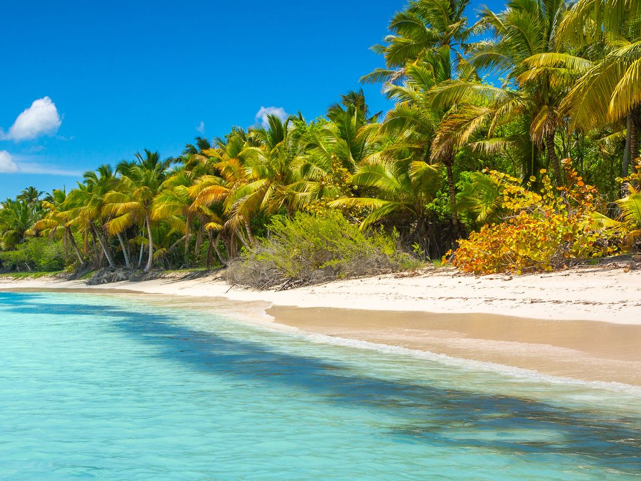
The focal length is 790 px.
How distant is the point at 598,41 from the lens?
2020 centimetres

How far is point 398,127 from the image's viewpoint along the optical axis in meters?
26.3

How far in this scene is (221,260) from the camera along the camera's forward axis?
45.4 meters

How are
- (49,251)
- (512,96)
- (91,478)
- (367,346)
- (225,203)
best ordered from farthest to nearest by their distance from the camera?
(49,251) > (225,203) > (512,96) > (367,346) > (91,478)

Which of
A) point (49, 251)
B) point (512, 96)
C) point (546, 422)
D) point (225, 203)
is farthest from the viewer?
point (49, 251)

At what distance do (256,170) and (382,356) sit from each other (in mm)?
24663

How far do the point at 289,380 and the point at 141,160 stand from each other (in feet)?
142

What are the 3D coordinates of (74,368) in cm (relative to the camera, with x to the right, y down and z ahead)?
(-341, 177, 1111)

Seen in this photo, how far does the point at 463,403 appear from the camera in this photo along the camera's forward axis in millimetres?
7415

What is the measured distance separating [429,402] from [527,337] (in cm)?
429

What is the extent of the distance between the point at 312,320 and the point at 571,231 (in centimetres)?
619

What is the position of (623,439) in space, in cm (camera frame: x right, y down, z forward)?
(221, 145, 578)

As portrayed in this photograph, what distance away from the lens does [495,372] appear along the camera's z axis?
9069mm

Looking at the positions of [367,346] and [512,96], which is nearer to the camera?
[367,346]

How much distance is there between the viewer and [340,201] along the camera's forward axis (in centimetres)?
2665

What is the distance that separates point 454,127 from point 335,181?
834cm

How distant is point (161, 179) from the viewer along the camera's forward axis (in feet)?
161

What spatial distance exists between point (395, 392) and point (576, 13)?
10.7 metres

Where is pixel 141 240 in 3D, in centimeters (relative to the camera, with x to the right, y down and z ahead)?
(-1126, -2, 4997)

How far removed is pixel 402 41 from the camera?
3156cm

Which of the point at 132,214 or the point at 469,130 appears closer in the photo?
the point at 469,130

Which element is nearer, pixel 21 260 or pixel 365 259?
pixel 365 259

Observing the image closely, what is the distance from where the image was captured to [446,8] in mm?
32036
